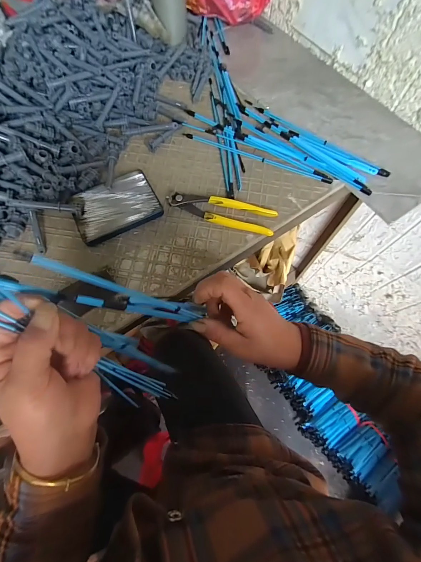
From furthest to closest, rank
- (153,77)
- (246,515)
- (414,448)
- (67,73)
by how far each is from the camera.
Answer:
(153,77)
(67,73)
(414,448)
(246,515)

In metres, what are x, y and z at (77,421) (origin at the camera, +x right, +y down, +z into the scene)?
(-0.103, 0.108, 0.209)

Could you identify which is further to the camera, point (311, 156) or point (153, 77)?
point (153, 77)

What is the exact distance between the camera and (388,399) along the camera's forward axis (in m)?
0.279

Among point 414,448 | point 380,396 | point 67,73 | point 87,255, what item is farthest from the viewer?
point 67,73

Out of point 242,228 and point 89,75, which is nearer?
point 242,228

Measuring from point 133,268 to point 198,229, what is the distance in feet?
0.374

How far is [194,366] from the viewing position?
0.525 metres

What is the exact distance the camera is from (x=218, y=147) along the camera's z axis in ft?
1.577

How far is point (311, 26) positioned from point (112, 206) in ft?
1.809

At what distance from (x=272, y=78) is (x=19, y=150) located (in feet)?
1.618

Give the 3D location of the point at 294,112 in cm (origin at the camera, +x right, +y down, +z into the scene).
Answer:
(15.8, -31.6, 51.2)

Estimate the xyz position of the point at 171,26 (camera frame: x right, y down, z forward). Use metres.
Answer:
(-0.077, -0.498, 0.533)

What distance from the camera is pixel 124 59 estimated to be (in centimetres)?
51.0

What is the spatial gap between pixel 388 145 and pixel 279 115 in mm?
202

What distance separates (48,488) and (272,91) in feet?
2.182

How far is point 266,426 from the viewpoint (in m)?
0.994

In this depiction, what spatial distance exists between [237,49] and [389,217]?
511 millimetres

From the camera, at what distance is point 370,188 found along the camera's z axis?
44.5cm

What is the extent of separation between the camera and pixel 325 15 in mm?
520

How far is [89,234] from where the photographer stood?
41.1 cm

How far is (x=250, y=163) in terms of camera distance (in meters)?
0.469
